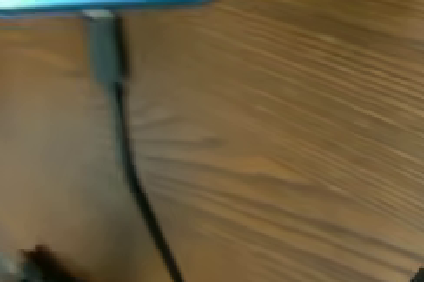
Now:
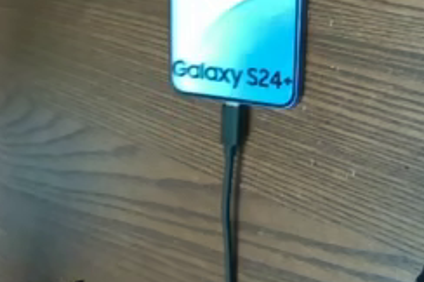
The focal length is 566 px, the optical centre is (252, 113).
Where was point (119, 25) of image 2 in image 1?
[220, 20]
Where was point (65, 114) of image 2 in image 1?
[158, 102]
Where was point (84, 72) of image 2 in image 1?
[180, 63]
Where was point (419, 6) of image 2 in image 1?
out of view
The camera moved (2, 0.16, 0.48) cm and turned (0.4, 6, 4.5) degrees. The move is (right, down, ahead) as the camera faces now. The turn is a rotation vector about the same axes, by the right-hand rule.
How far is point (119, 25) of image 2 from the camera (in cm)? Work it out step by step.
In image 1: (220, 20)
Lens distortion: small
With the camera's turn undone = (220, 20) rotated by (-0.4, -6, -4.5) degrees = (153, 28)
Parallax in x = 153 - 119 = 34 px
Pixels from centre = 153 - 252 = -99 px
Depth = (focal length * move right - pixels from centre * move ahead) / parallax = (566 * 2 - (-99) * 0.48) / 34 = (1132 - (-47.52)) / 34 = 1179.52 / 34 = 34.7 cm
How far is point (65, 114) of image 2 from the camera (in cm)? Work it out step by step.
In image 1: (158, 102)
Lens distortion: small
With the camera's turn undone = (158, 102) rotated by (-0.4, -6, -4.5) degrees = (95, 116)
Parallax in x = 95 - 65 = 30 px
Pixels from centre = 95 - 252 = -157 px
Depth = (focal length * move right - pixels from centre * move ahead) / parallax = (566 * 2 - (-157) * 0.48) / 30 = (1132 - (-75.36)) / 30 = 1207.36 / 30 = 40.2 cm
